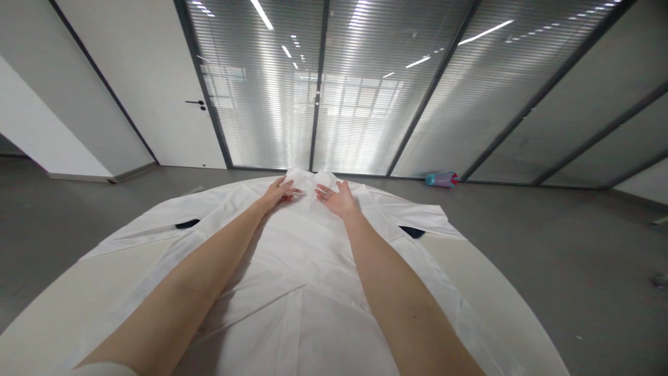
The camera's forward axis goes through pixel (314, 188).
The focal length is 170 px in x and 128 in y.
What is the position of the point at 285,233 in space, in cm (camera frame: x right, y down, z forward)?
(-6.5, 13.5, 37.1)

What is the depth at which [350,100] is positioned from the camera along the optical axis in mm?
6200

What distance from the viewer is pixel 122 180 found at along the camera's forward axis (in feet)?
6.751

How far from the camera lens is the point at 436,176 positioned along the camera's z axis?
7.117 ft

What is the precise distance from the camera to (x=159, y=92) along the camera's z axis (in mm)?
1629

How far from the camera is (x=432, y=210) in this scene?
1.575 feet

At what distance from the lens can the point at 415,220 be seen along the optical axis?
43.8cm

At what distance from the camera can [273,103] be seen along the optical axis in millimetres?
3458

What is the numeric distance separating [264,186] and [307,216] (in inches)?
8.23

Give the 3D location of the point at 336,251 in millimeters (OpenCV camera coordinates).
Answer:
(45, 169, 336)

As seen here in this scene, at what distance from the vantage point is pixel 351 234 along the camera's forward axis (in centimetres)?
36.1

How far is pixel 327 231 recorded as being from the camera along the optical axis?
0.385 m

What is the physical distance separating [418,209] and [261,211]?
435 mm

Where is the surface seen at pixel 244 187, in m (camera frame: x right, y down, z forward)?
(-0.222, -0.004, 0.526)
